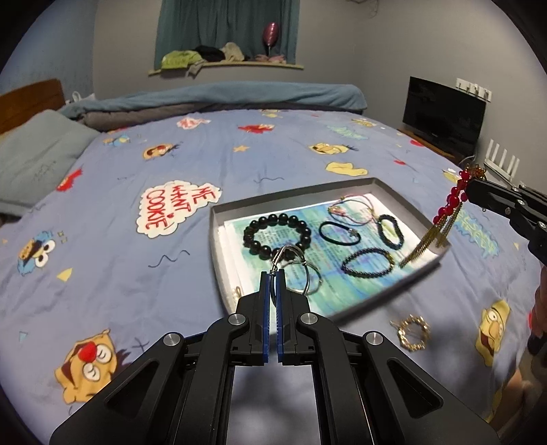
[INFO] depth at the point at (270, 103) (metres): 0.983
[INFO] the point at (266, 267) distance from lens (metres): 0.241
[INFO] the point at (160, 252) camera depth (metres): 0.245
[INFO] distance from camera to the point at (385, 156) (metres): 0.543
[INFO] Distance (the point at (385, 156), the point at (160, 252)) (metres): 0.617
[INFO] the point at (294, 286) observed depth (metres): 0.221
[INFO] nearer of the point at (169, 188) and the point at (114, 126): point at (169, 188)
[INFO] 3D distance between the point at (266, 267) and the point at (270, 103) (metres): 1.017
